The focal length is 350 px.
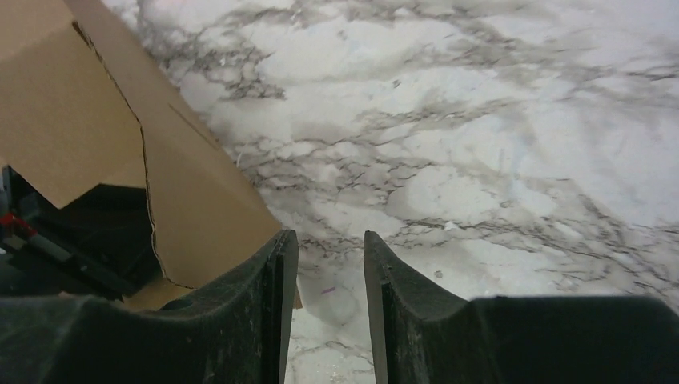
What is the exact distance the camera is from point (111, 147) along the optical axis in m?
0.16

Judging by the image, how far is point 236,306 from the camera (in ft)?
0.23

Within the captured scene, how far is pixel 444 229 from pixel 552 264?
0.08m

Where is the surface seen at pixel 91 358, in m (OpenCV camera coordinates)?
(-0.025, 0.016, 0.034)

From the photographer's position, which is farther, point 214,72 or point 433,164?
point 214,72

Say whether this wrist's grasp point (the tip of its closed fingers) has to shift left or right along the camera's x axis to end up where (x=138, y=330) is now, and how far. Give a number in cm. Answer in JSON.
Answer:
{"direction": "left", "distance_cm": 1.9}

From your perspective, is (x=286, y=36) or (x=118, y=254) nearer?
(x=118, y=254)

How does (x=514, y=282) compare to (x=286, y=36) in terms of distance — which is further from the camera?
(x=286, y=36)

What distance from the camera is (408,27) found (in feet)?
1.05

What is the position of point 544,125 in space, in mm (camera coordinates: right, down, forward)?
(157, -53, 267)

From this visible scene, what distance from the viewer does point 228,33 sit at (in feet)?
1.22

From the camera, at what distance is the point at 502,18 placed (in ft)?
0.99

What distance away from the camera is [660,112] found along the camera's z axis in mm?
251

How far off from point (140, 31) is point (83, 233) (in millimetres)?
290

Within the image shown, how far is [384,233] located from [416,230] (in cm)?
2.5

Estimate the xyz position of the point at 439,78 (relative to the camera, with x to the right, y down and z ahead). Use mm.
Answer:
(85, -99, 299)

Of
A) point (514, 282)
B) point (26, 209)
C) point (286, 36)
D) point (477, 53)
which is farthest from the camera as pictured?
point (286, 36)

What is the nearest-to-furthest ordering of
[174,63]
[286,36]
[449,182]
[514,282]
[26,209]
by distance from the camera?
[26,209]
[514,282]
[449,182]
[286,36]
[174,63]

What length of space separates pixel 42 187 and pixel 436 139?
252 millimetres

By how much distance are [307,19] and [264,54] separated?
56 mm

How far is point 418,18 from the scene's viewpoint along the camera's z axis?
12.65 inches

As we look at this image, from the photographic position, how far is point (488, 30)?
30.2 cm

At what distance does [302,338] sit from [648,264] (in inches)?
9.56

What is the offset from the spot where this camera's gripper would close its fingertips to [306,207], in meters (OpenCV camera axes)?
(-0.025, -0.007, 0.144)

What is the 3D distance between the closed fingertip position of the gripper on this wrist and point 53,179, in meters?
0.13

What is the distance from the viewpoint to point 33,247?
0.21 m

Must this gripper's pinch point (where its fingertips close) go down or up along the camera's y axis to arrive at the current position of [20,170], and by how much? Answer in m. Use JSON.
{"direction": "up", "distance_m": 0.029}
